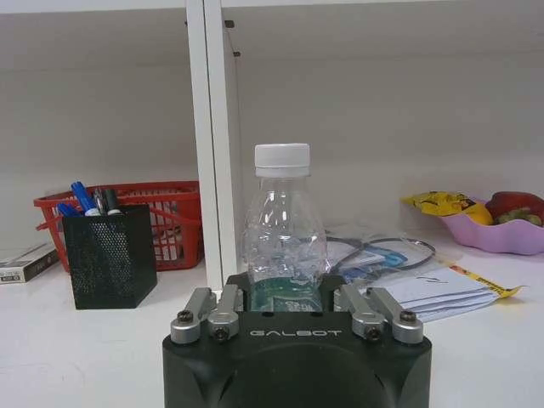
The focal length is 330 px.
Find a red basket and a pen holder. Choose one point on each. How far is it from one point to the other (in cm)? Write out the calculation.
Red basket: pixel (162, 223), depth ~ 45.4 cm
Pen holder: pixel (109, 256), depth ~ 36.6 cm
Difference across the image ~ 4.5 cm
Depth difference = 45.4 - 36.6 = 8.8 cm
Total distance = sqrt(difference across the image**2 + depth difference**2) = sqrt(4.5**2 + 8.8**2) = 9.9 cm
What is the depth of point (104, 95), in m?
0.58
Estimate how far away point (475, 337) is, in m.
0.29
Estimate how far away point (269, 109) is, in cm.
59.5
